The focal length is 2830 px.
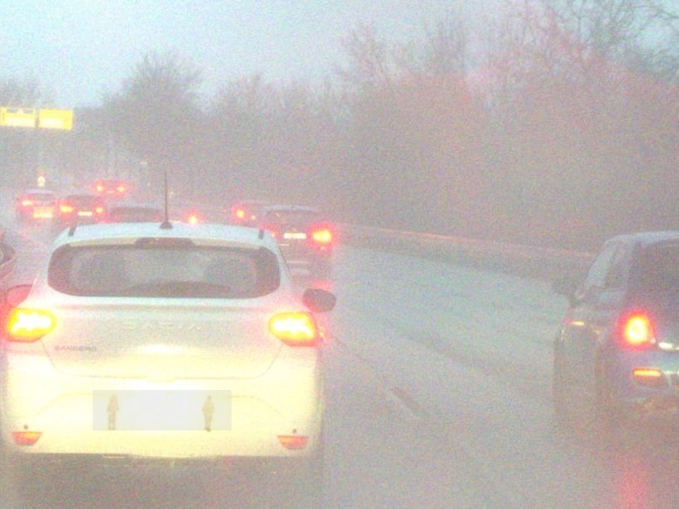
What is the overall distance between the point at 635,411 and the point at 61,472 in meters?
6.50

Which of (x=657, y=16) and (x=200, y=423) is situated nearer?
(x=200, y=423)

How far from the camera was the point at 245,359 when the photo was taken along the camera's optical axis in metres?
13.6

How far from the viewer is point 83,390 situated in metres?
13.7

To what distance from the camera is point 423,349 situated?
44.9 feet

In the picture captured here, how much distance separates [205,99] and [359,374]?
1.51 meters

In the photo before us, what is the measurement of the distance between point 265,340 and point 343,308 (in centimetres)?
41

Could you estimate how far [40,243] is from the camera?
1376 cm

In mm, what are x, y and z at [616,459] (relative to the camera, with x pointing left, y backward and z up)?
(-1872, -19193, -1384)

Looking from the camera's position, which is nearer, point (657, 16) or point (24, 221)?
point (24, 221)

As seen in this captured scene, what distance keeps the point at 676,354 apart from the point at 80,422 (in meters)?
6.62

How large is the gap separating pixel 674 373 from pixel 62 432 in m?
6.61

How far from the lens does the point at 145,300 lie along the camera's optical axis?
44.7 ft

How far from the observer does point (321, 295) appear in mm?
13780

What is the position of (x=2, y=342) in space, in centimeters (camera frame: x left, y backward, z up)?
(163, -1362, -42)

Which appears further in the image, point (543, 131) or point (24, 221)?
point (543, 131)

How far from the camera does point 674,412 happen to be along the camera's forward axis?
19164 mm

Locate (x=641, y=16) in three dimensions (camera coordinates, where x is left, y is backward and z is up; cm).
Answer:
(-205, -1923, 160)

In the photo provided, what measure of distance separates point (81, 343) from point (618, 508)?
6482 millimetres

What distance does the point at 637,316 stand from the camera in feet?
63.2

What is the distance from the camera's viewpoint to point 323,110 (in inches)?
539
